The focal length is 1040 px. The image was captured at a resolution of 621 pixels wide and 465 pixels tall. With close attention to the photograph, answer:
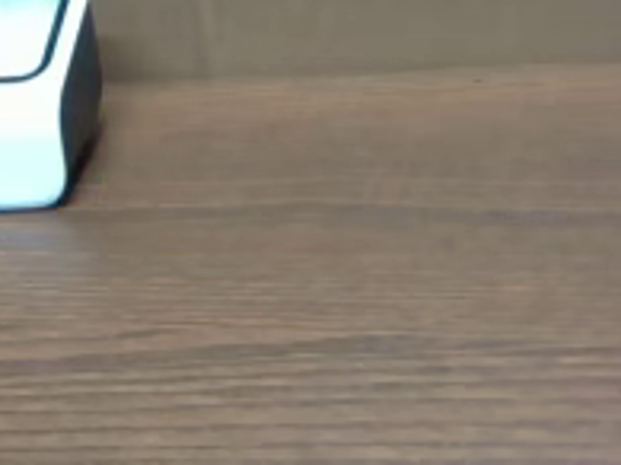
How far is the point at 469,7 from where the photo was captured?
618 mm

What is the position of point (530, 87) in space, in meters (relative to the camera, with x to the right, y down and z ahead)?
(0.121, -0.083, 0.601)

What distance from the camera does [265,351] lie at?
1.379 feet

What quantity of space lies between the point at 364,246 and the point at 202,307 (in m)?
0.080

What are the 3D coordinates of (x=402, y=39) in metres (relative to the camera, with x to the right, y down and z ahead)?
(0.055, -0.118, 0.635)

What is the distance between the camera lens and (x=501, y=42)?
24.69 inches

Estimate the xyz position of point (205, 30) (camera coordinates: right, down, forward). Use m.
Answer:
(-0.067, -0.129, 0.650)

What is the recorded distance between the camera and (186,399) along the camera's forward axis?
1.310 feet

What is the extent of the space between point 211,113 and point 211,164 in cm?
6.2

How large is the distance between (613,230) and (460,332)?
0.096m

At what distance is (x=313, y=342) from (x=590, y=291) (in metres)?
0.113

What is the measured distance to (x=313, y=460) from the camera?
368mm

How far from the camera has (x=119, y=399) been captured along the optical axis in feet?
1.317

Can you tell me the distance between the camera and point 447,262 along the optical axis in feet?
1.520

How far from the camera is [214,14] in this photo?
643 mm

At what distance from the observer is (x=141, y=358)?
42.2 centimetres

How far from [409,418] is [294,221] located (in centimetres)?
14.3

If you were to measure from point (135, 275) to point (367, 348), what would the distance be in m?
0.119
